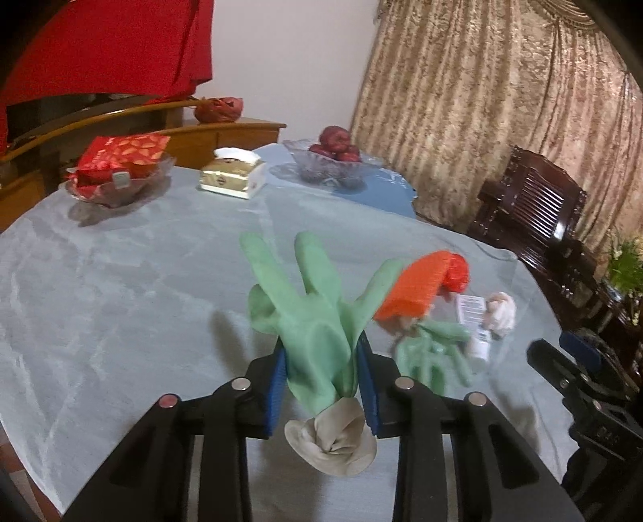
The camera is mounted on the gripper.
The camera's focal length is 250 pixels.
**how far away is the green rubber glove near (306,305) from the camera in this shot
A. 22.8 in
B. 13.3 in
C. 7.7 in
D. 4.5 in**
D

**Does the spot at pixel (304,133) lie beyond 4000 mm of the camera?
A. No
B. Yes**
A

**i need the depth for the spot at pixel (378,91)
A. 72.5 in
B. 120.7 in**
A

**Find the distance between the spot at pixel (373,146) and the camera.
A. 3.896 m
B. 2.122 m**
B

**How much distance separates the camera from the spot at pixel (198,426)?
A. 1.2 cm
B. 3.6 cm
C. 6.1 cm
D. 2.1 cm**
C

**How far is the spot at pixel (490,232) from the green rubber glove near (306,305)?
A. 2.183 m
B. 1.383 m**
B

